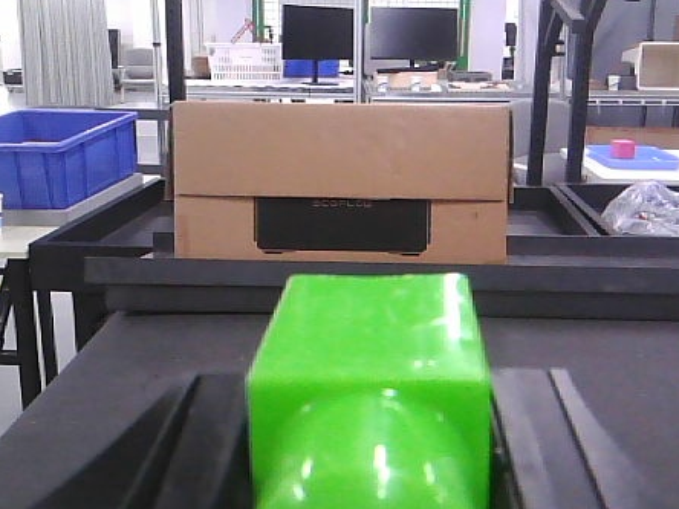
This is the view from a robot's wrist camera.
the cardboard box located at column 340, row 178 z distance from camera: 99.8 cm.
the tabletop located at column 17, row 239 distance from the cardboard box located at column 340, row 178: 78.1 cm.
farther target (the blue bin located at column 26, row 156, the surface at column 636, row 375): The blue bin located at column 26, row 156.
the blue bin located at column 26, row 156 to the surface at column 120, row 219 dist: 22.3 cm.
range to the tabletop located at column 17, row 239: 147.5 cm.
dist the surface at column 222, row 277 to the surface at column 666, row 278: 58.5 cm.
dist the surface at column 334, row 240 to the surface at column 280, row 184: 10.5 cm.
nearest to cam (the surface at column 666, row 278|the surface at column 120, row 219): The surface at column 666, row 278.
